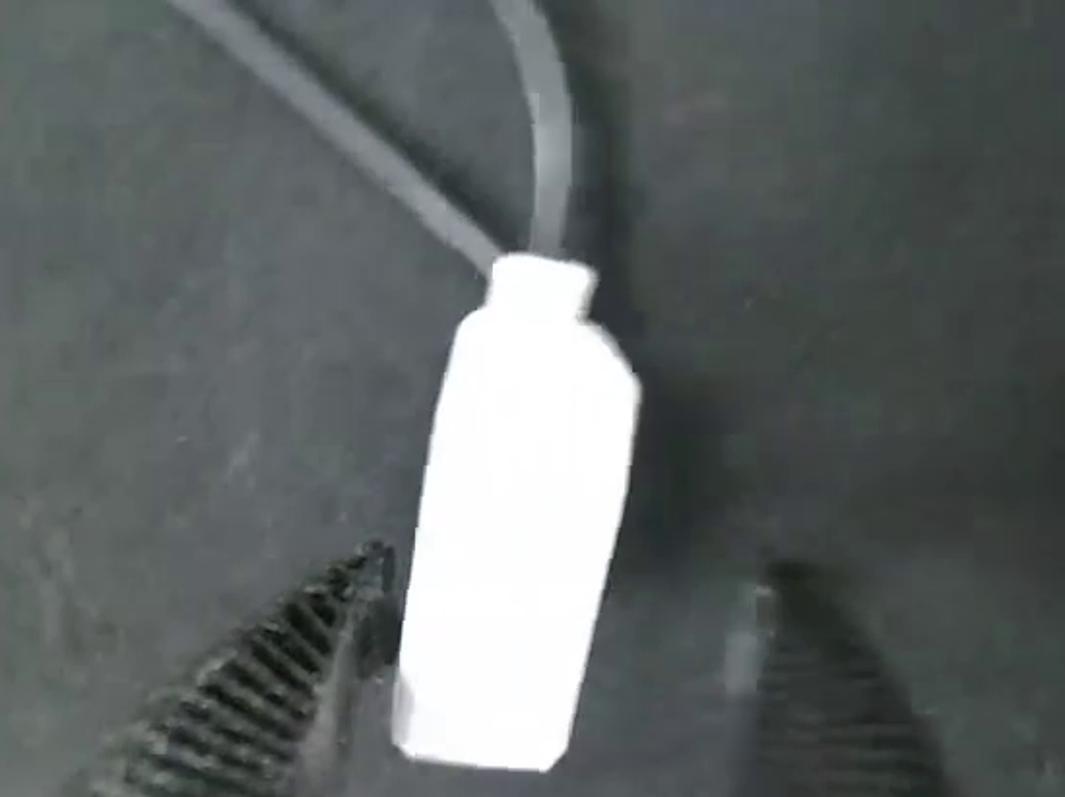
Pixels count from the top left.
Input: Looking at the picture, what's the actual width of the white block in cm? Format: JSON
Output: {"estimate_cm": 2.2}
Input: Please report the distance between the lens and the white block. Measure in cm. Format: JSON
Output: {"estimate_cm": 9.8}
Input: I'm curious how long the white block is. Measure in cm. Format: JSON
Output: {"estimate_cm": 6.1}
